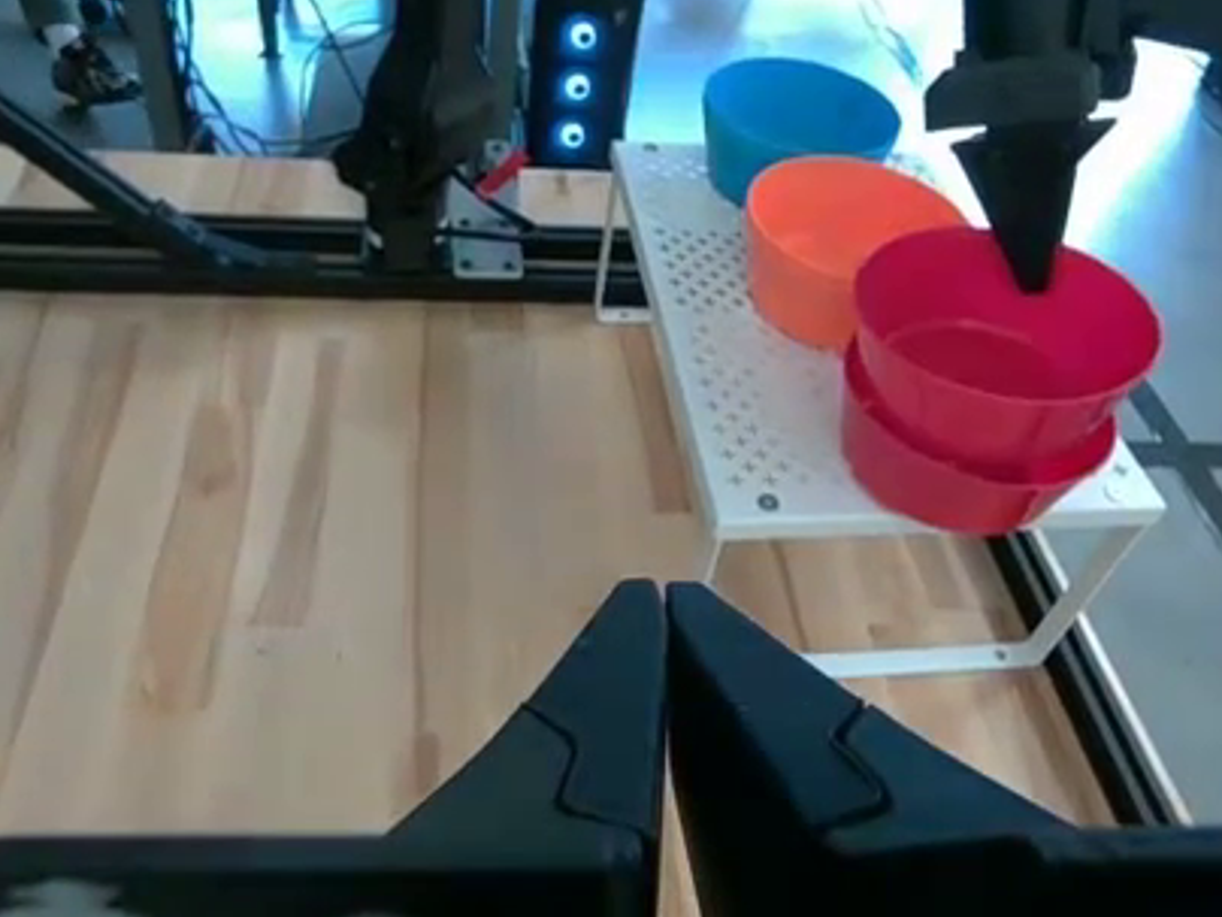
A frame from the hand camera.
Q1. To move the orange bowl at pixel (833,204) onto the spot where the red bowl at pixel (1002,364) is, which way and how far in camera left/right, up/down and forward/back? (Unit: metres)
A1. Right by 0.053m, down by 0.096m, back by 0.093m

Q2. The gripper's maximum opening is 0.2m. Is the red bowl at pixel (1002,364) narrow enough to go between the fingers? True or false?
A2. True

Q3. Using the top blue bowl at pixel (787,110) as the origin, is the red bowl at pixel (1002,364) up or down along the image's vertical axis?
A3. Down

Q4. right or left: where does the red bowl at pixel (1002,364) have to go to get to the top blue bowl at pixel (787,110)?
A4. Left

